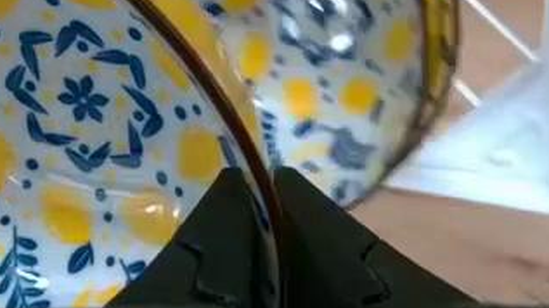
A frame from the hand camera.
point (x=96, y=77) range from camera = 0.127 metres
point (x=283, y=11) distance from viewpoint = 0.212 metres
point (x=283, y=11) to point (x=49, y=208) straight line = 0.115 metres
